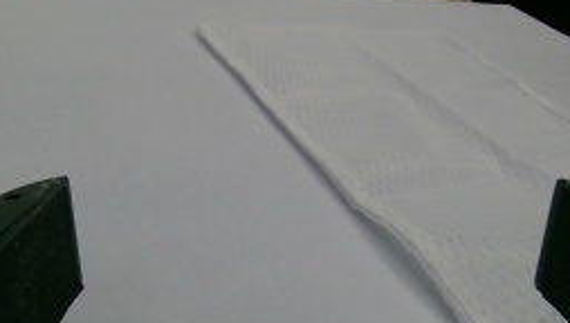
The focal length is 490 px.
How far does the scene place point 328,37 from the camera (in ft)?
1.478

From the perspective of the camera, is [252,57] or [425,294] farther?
[252,57]

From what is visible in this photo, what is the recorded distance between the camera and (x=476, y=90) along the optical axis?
43.7cm

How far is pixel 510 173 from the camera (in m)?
0.336

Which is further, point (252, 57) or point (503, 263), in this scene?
point (252, 57)

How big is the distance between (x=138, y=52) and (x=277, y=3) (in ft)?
0.626

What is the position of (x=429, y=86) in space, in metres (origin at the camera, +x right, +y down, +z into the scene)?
(0.121, -0.063, 0.420)

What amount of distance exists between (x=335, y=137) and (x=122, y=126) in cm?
13.1

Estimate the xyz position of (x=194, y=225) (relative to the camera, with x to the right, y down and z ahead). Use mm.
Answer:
(-43, 30, 225)

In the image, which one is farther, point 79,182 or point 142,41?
point 142,41

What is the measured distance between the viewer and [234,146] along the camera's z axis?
0.282 meters

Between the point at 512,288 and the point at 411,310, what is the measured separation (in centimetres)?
6.4

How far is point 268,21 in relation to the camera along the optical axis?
44.5 centimetres

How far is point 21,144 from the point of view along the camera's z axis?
0.780 ft

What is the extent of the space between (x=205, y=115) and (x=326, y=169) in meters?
0.081

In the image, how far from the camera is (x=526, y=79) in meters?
0.493

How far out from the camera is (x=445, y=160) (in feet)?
1.076
